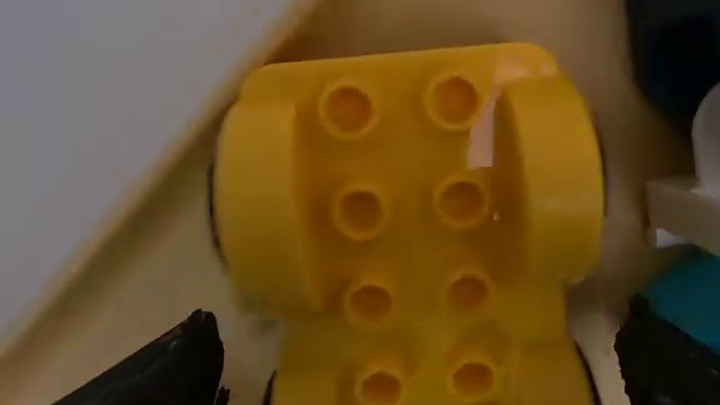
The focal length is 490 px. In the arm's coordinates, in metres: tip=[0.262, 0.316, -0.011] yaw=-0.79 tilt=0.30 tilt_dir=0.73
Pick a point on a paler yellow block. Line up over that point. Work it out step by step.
Paler yellow block: pixel (410, 197)
Where the gripper would land: (413, 339)
Gap right in the picture ≈ 0.000 m
Gap up in the picture ≈ 0.031 m
Picture right, in the arm's axes = (cos(yaw), sin(yaw)) = (cos(-0.79), sin(-0.79)) = (0.704, -0.710)
Picture up, in the arm's axes = (-sin(yaw), cos(yaw)) = (0.710, 0.704)
Move = gap right × picture right + gap up × picture up = 0.000 × (0.704, -0.710) + 0.031 × (0.710, 0.704) = (0.022, 0.022) m
New position = tip + move = (0.262, 0.316) + (0.022, 0.022) = (0.284, 0.338) m
Distance to move = √(0.022² + 0.022²) = 0.031 m
Lined up before moving (within 0.02 m)? 0.031 ≥ 0.02, so no
